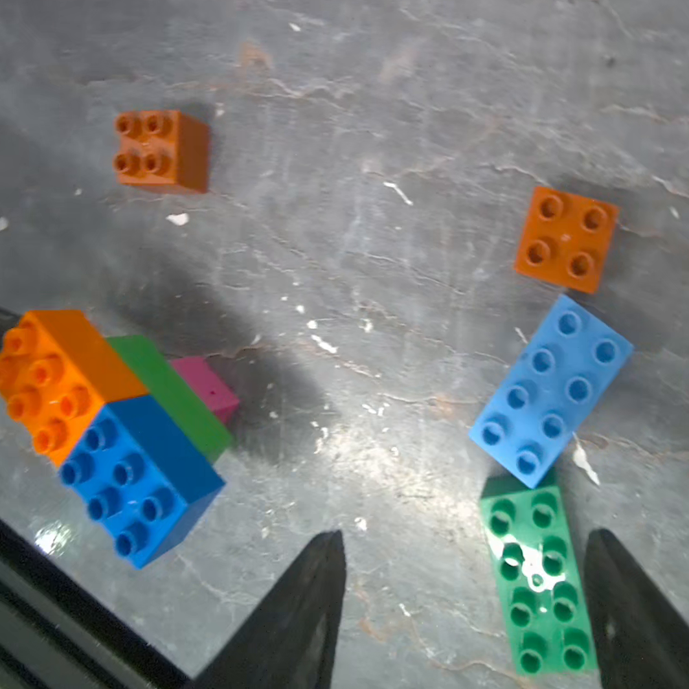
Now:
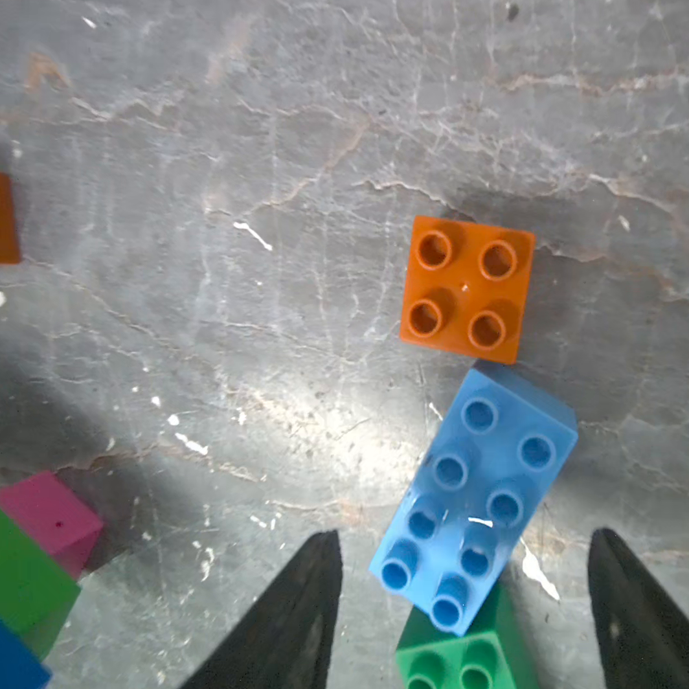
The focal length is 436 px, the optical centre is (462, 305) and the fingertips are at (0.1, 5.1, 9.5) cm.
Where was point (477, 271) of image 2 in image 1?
[578, 225]
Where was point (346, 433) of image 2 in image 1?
[448, 346]
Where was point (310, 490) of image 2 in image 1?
[414, 387]
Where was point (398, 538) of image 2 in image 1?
[496, 408]
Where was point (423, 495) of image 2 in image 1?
[520, 378]
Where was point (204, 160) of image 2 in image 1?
[369, 134]
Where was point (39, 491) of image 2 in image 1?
[196, 367]
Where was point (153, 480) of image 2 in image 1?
[286, 371]
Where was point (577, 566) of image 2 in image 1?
[615, 459]
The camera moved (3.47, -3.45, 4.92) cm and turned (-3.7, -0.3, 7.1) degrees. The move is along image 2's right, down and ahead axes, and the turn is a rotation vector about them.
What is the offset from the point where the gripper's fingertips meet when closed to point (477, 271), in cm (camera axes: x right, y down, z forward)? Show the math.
Match in image 1: (578, 225)
Lens distortion: small
Corrected for the turn = (578, 225) rotated by (3.7, 0.3, -7.1) degrees = (570, 181)
Disparity in x = 570 - 477 = 93 px
Pixels from centre = 570 - 462 = 108 px
Depth = (focal length * move right - pixels from centre * move ahead) / disparity = (436 * 3.47 - 108 * 4.92) / 93 = (1512.92 - 531.36) / 93 = 981.56 / 93 = 10.6 cm
Right of the camera = (x - centre x) * depth / focal length = (477 - 462) * 10.6 / 436 = 0.4 cm
Down from the camera = (y - centre y) * depth / focal length = (271 - 305) * 10.6 / 436 = -0.8 cm
Offset = (right, down, depth) - fingertips = (0.4, -0.8, 10.6) - (0.1, 5.1, 9.5) = (0.3, -5.9, 1.1) cm
Between the fingers? no
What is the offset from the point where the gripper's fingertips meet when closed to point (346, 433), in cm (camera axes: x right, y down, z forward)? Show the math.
Match in image 1: (448, 346)
Lens distortion: small
Corrected for the turn = (448, 346) rotated by (3.7, 0.3, -7.1) degrees = (454, 319)
Disparity in y = 319 - 433 = -114 px
Pixels from centre = 319 - 305 = 14 px
Depth = (focal length * move down - pixels from centre * move ahead) / disparity = (436 * (-3.45) - 14 * 4.92) / (-114) = (-1504.2 - 68.88) / (-114) = -1573.08 / (-114) = 13.8 cm
Right of the camera ≈ -3.7 cm
Down from the camera ≈ 3.8 cm
Offset = (right, down, depth) - fingertips = (-3.7, 3.8, 13.8) - (0.1, 5.1, 9.5) = (-3.8, -1.3, 4.3) cm
Between the fingers? no
